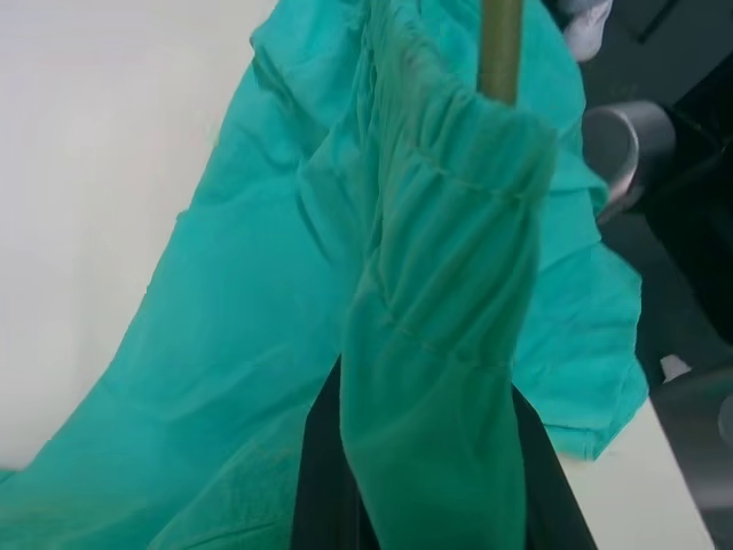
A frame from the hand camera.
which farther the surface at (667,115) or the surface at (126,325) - The surface at (667,115)
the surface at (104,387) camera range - 186 mm
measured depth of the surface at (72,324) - 212 mm
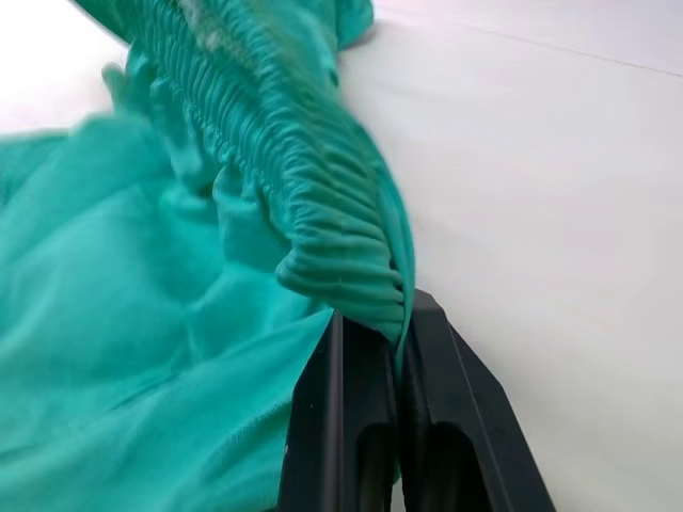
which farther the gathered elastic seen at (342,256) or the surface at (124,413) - The surface at (124,413)
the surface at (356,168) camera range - 72 mm
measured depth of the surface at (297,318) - 110 mm
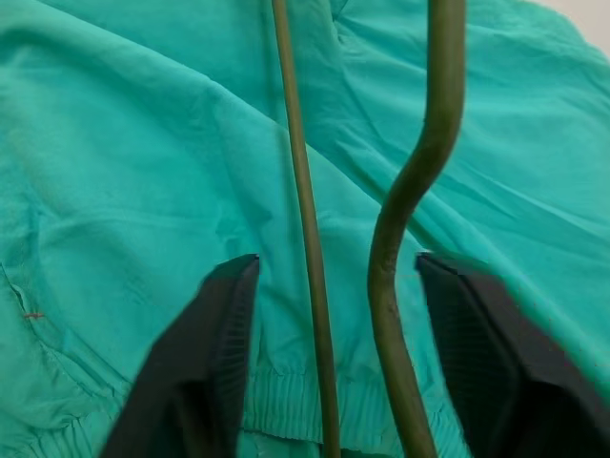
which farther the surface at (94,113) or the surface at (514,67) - The surface at (514,67)
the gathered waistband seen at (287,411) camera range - 123 mm
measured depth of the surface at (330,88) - 171 mm
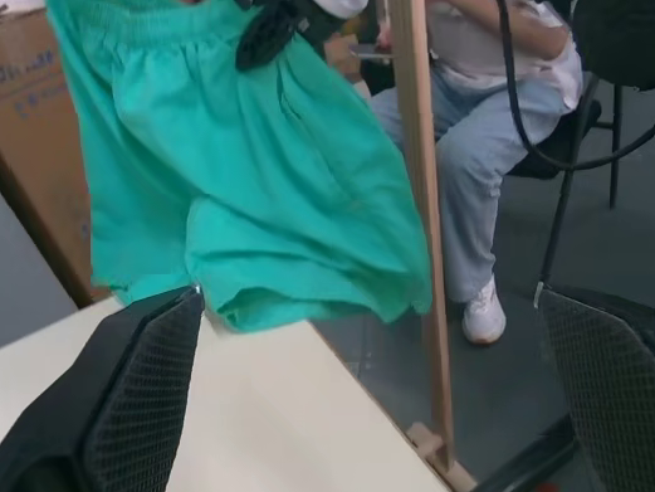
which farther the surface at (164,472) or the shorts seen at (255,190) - The shorts seen at (255,190)
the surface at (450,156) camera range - 1181 mm
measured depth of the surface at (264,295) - 398 mm
